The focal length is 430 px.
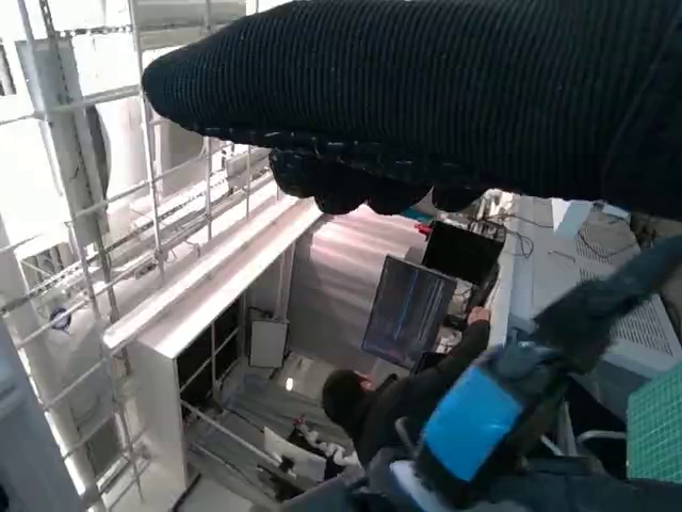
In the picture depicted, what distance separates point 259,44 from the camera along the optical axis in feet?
0.233

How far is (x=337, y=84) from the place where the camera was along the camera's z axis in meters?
0.067

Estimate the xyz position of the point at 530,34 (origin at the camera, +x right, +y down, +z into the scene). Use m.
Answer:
(0.026, -0.029, 0.057)

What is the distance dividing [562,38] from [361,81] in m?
0.027

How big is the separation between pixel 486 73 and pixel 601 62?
0.046 feet

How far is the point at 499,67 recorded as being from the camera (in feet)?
0.193

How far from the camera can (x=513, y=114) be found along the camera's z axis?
6.0cm

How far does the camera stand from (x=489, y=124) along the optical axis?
0.061 metres

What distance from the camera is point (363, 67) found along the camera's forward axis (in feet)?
0.212

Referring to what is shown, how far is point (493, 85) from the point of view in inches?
2.34

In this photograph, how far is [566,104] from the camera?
0.057 m

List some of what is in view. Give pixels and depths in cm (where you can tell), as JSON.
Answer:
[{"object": "person", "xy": [394, 410]}, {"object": "glove", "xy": [448, 96], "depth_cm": 6.2}]

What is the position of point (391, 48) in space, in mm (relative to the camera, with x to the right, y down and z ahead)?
(8, -30, 63)
